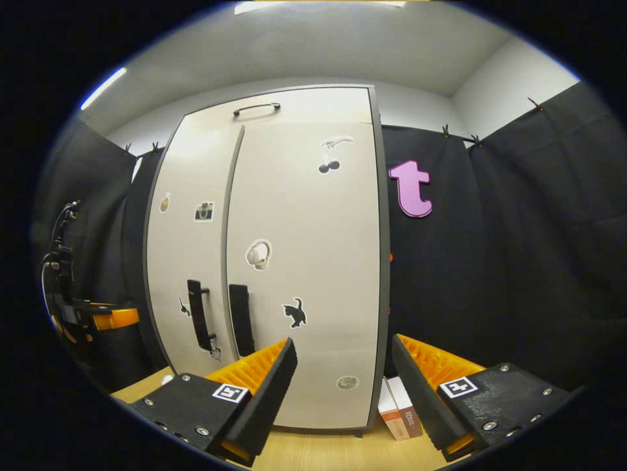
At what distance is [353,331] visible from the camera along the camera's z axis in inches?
12.96

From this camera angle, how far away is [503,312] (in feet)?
1.758

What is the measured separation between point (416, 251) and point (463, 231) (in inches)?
10.26

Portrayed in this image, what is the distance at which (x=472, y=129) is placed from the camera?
1135mm

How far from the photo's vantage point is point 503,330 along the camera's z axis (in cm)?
50.1

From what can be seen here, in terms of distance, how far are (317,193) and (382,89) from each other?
5.762 ft

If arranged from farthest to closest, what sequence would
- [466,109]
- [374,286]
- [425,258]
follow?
[466,109], [425,258], [374,286]

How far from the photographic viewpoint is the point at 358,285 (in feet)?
1.117

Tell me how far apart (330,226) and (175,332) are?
18.48 inches

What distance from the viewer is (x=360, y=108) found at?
1.348 ft

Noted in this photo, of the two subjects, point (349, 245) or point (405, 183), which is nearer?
point (349, 245)

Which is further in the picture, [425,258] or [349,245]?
[425,258]

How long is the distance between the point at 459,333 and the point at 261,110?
3.814 feet

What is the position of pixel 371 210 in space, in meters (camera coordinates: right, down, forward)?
(0.102, -0.050, 0.358)

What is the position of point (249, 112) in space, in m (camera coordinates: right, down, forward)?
(-0.174, -0.349, 0.426)

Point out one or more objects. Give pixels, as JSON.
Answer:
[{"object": "shoe cabinet", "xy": [305, 275]}]

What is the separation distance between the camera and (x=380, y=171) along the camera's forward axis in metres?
0.369

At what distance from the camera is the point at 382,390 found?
35.4cm
